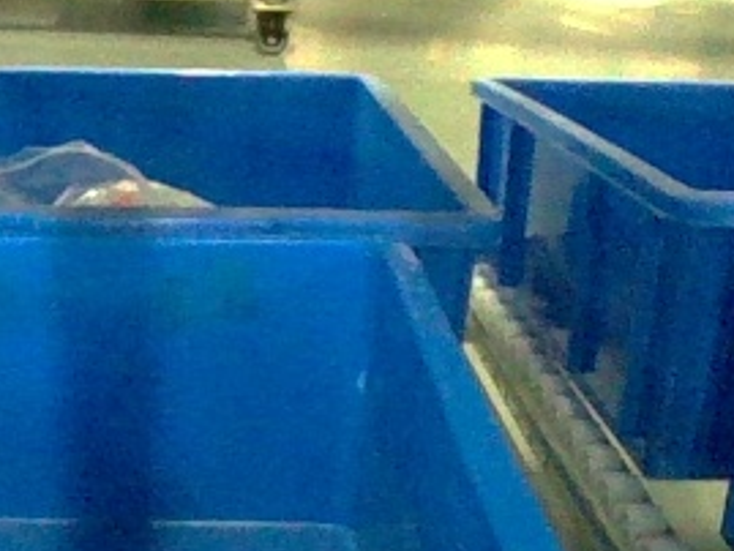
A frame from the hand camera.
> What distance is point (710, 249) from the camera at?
23.5 inches
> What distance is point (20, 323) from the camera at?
20.5 inches
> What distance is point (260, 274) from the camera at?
20.7 inches
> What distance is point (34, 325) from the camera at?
20.5 inches
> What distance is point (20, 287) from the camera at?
20.3 inches
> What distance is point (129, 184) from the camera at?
29.8 inches
